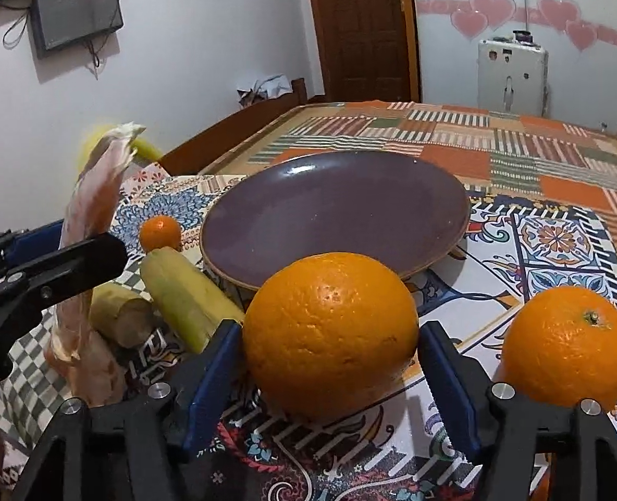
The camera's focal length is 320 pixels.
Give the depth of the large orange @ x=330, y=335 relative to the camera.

The large orange @ x=330, y=335 appears at a camera distance of 9.2 cm.

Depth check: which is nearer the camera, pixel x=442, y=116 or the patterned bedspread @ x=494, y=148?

Of pixel x=442, y=116 and the patterned bedspread @ x=494, y=148, nearest the camera position is the patterned bedspread @ x=494, y=148.

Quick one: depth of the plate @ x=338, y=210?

The z-distance from the camera to the plate @ x=338, y=210 is 24.6 cm.

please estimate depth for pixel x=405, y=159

Pixel x=405, y=159 sits 27.2 cm from the camera.

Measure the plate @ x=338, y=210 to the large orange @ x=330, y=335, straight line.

From the plate @ x=338, y=210 to the large orange @ x=330, y=335 it is 16.5 cm.

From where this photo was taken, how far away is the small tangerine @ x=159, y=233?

Judging by eye, the small tangerine @ x=159, y=233 is 24.2 cm from the camera.

